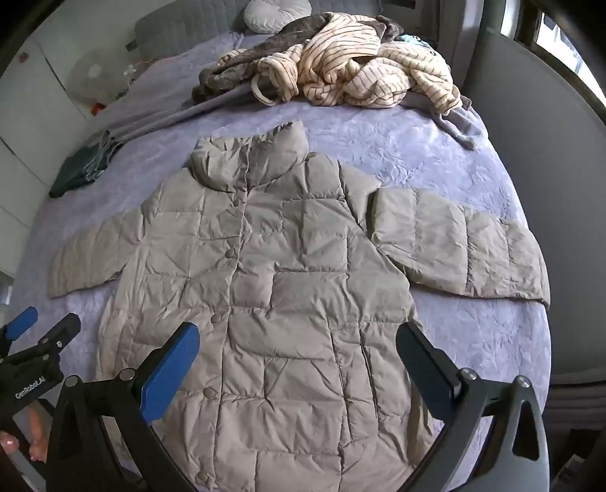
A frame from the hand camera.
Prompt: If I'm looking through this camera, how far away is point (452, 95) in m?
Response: 0.369 m

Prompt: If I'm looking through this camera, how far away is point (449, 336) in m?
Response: 0.271 m

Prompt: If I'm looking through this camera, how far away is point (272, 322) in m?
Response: 0.283 m

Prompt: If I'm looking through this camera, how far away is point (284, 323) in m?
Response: 0.281 m

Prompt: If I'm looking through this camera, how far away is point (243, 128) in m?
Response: 0.498 m

